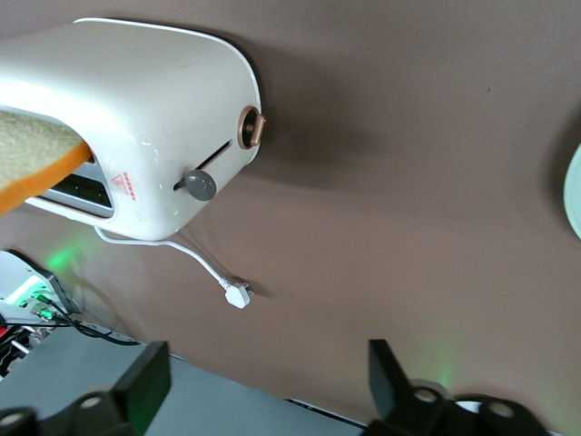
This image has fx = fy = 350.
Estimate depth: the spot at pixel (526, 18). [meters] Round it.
0.23
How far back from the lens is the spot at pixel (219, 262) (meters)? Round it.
0.54
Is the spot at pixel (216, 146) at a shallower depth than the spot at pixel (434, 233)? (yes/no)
yes
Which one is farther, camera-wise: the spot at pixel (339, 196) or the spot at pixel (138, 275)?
spot at pixel (138, 275)
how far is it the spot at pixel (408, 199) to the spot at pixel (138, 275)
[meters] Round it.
0.54
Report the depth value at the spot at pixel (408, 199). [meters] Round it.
0.35
